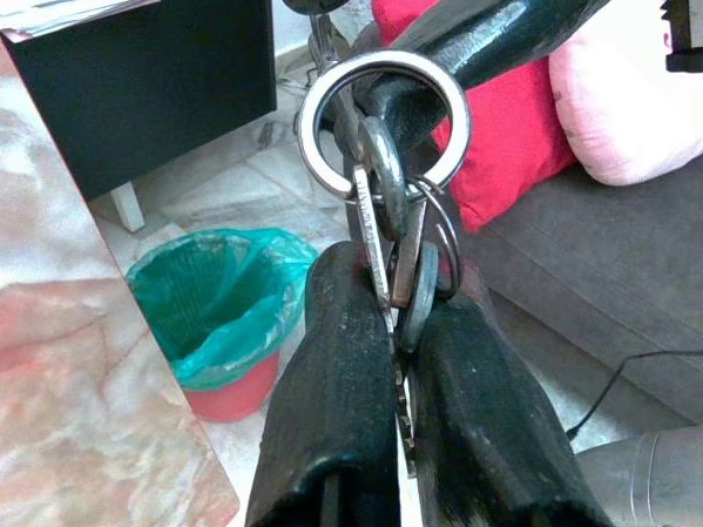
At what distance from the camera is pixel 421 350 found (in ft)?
0.234

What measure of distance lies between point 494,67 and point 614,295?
668mm

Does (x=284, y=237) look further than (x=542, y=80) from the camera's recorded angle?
Yes

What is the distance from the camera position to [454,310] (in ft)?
0.243

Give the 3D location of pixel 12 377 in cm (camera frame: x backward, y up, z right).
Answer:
(-22.9, -5.5, -16.5)

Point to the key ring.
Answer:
[382,123]

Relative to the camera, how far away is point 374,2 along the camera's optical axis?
0.615m

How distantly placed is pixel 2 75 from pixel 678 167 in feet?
2.504

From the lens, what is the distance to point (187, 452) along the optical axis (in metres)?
0.397

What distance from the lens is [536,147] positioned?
0.630m

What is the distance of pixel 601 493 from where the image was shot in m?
0.359

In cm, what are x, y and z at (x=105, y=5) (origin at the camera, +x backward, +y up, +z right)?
(-65.0, 36.1, -34.5)

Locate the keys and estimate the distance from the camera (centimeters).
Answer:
(393, 241), 7.2 centimeters

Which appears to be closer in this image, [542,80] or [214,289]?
[542,80]

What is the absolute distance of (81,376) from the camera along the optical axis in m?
0.263

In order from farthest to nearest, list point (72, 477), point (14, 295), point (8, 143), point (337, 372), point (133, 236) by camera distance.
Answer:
point (133, 236), point (72, 477), point (14, 295), point (8, 143), point (337, 372)

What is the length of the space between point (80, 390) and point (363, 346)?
262 millimetres

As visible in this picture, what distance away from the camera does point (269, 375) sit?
2.668 feet
